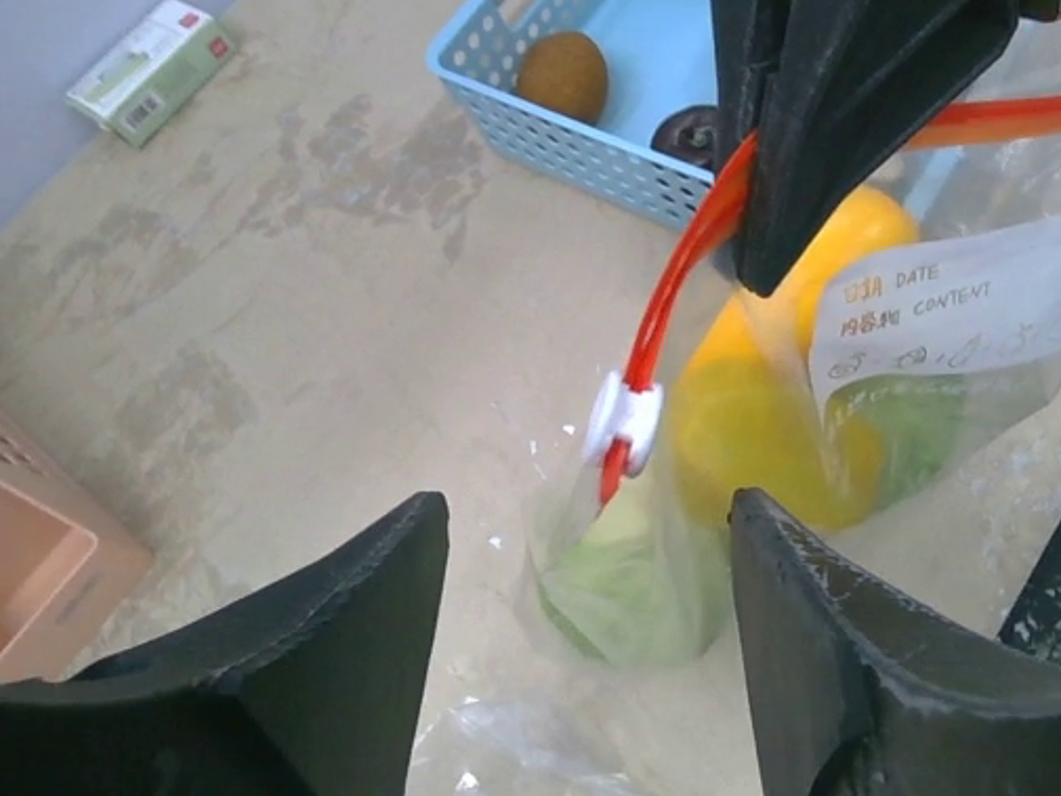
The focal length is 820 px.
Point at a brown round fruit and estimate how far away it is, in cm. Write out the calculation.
Position in the image: (564, 70)
Edge pixels: (526, 56), (608, 87)
Apparent size = sqrt((608 - 526)^2 + (87 - 56)^2) = 88 px
True size: about 5.5 cm
Distance = focal length * true size / apparent size = 820 * 5.5 / 88 = 51.2 cm
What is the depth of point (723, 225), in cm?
17.0
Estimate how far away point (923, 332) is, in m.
0.228
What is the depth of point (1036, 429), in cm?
40.0
